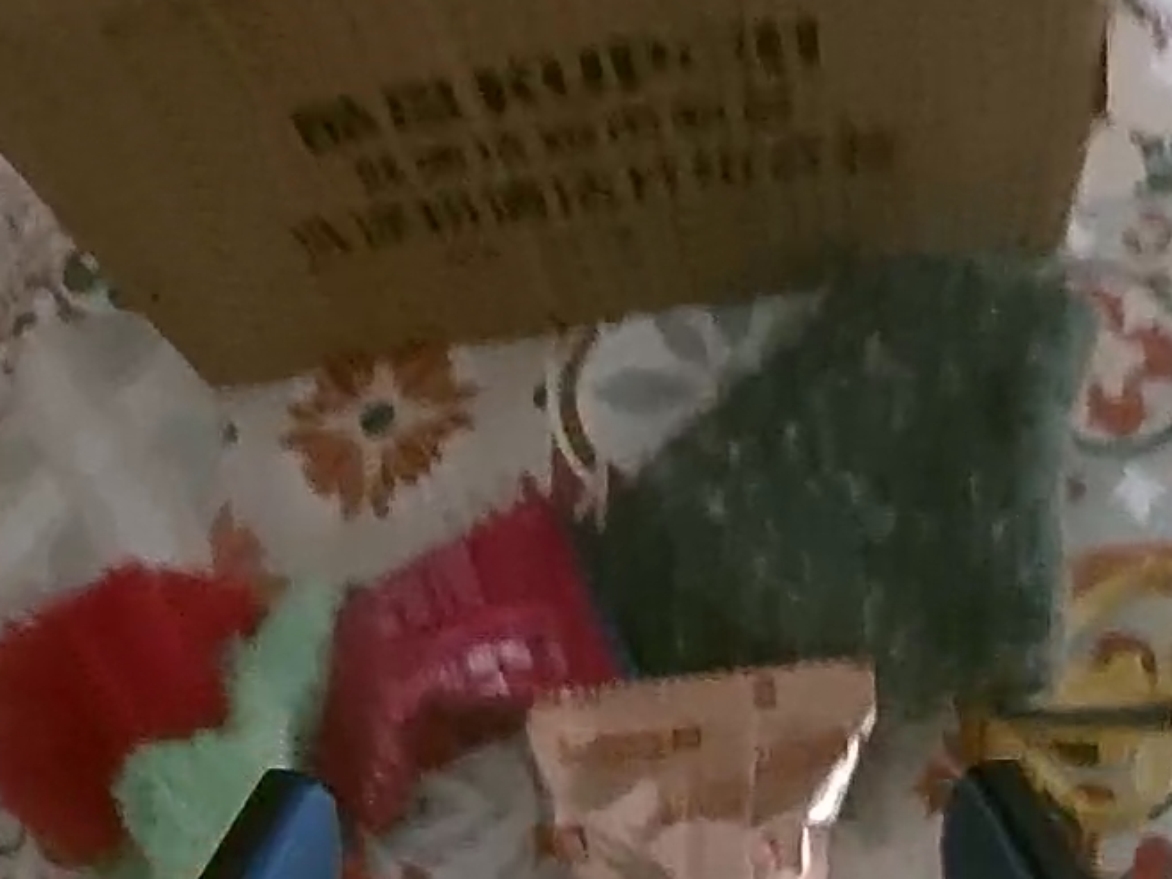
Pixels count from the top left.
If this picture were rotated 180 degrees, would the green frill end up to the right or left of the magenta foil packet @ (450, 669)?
right

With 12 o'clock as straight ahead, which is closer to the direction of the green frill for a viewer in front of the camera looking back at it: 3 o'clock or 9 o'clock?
3 o'clock

